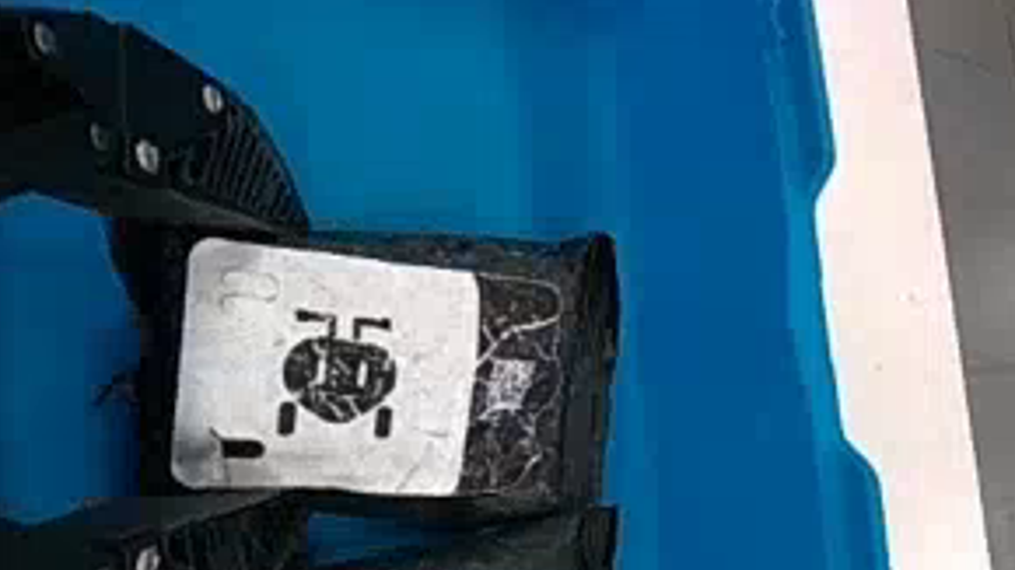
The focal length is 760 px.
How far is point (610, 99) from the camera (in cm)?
27.3
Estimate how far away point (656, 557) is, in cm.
25.3
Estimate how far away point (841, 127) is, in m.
0.36
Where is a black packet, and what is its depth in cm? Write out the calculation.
Position in the image: (456, 330)
Opposite edges: (365, 511), (368, 235)
Span in pixels = √((368 − 365)² + (511 − 235)²) = 276 px
True span ≈ 7.1 cm
Distance = focal length × true span / span in pixels = 760 × 7.1 / 276 = 19.6 cm
